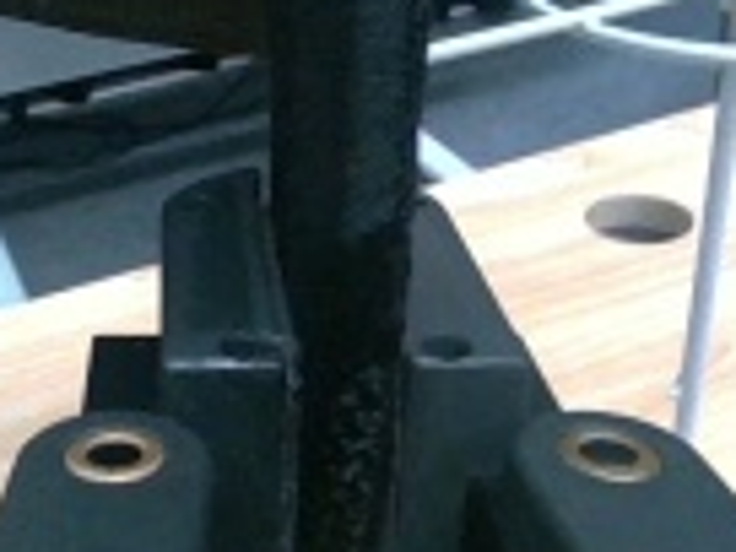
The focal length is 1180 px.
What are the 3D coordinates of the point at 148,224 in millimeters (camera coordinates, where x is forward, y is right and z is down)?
(1903, -364, -85)

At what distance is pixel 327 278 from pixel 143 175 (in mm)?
2030

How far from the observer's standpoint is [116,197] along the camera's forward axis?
6.503ft

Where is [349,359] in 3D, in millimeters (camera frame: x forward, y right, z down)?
(83, -2, 6)

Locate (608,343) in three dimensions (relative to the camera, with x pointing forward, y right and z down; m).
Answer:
(0.506, 0.096, 0.027)

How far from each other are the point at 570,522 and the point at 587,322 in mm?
455

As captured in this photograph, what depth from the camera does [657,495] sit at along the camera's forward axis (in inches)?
2.94

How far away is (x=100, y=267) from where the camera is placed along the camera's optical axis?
177.6 cm

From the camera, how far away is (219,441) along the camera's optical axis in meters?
0.081

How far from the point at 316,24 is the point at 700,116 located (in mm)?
653

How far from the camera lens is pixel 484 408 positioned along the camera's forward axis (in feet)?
0.273

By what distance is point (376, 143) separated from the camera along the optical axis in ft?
0.253

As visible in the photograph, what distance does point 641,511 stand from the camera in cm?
7.3

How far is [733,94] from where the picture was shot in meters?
0.285

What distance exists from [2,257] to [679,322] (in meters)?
1.395

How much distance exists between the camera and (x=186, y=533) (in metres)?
0.066

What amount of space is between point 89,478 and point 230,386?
13mm
